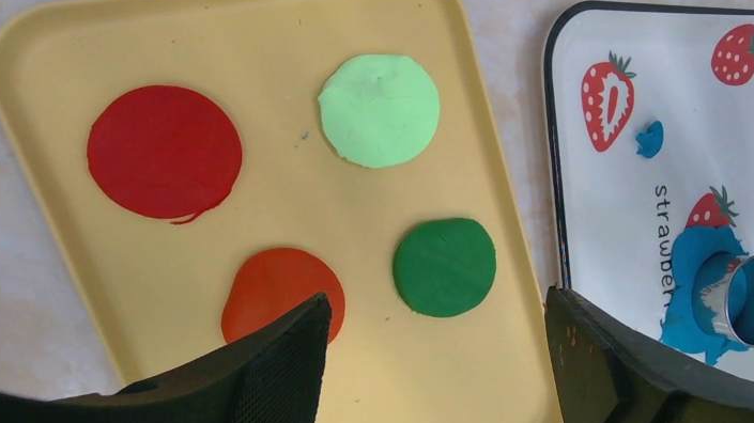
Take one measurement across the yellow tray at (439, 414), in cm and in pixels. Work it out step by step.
Physical size ≈ 22.5 cm
Opposite edges: (83, 296), (508, 182)
Apparent size = √((508 - 83)² + (296 - 182)²) = 440 px
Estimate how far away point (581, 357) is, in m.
0.114
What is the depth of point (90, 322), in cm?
21.0
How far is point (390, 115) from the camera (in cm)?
25.6
